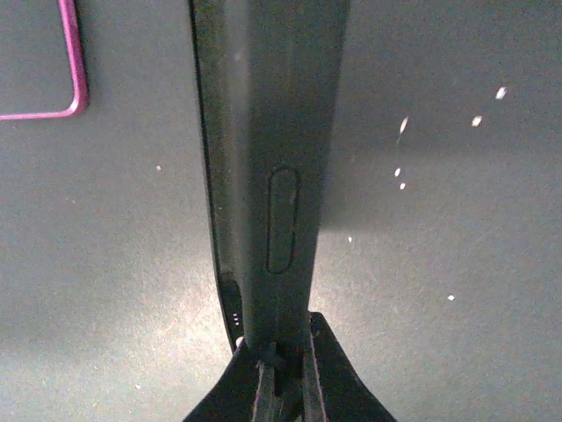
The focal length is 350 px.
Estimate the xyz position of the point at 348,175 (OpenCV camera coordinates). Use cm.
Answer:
(3.4, -1.7, 16.3)

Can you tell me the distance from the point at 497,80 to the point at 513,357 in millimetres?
132

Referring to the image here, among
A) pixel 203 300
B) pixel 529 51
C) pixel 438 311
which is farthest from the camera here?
pixel 203 300

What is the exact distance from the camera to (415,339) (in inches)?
6.91

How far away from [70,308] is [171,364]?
7.4 centimetres

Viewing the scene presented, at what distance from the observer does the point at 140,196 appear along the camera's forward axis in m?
0.187

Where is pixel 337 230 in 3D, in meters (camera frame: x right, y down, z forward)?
(0.030, 0.009, 0.170)

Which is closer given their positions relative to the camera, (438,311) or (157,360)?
(438,311)

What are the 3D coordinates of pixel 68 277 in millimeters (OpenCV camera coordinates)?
(-129, 40, 210)

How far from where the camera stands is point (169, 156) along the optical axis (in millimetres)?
179

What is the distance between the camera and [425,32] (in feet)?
0.471

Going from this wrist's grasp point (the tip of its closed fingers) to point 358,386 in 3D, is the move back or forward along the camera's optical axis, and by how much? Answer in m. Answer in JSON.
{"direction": "back", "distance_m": 0.038}

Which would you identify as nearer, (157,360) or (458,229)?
(458,229)

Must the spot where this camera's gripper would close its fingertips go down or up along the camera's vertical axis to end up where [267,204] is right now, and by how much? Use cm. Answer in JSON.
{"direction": "up", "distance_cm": 3.4}

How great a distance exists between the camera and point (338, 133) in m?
0.160

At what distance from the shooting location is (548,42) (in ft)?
0.447

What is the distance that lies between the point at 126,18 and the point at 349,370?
7.23 inches

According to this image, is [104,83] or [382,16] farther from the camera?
[104,83]

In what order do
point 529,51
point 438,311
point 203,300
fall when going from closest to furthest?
point 529,51, point 438,311, point 203,300

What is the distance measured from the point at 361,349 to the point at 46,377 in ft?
0.703

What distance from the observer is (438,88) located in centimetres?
14.7

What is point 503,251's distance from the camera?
0.157 meters

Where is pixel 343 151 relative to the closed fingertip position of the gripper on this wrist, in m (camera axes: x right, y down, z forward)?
(0.028, -0.062, 0.066)

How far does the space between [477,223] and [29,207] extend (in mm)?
245

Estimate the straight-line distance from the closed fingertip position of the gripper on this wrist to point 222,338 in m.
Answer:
0.115

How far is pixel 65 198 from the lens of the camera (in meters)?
0.197

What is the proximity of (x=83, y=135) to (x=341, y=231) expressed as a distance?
147mm
